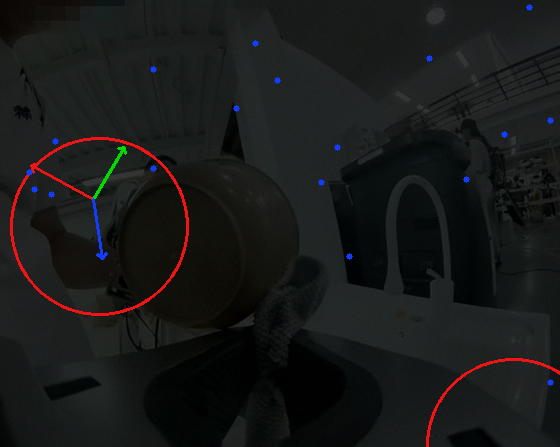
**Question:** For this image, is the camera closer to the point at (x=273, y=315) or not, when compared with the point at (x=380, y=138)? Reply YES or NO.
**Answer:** YES

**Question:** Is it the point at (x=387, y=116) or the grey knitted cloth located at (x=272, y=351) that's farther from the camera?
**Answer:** the point at (x=387, y=116)

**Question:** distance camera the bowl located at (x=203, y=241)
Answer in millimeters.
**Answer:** ~68 millimetres

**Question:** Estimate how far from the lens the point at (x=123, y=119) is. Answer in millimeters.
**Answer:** ~1622 millimetres

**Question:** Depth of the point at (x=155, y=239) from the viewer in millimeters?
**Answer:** ~68 millimetres

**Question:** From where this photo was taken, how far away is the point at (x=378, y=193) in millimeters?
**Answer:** ~757 millimetres

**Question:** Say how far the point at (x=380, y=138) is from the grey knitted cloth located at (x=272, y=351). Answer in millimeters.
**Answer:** ~2814 millimetres

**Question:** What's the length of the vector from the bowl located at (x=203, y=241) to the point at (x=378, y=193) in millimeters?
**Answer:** ~843 millimetres

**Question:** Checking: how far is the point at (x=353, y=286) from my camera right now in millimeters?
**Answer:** ~712 millimetres

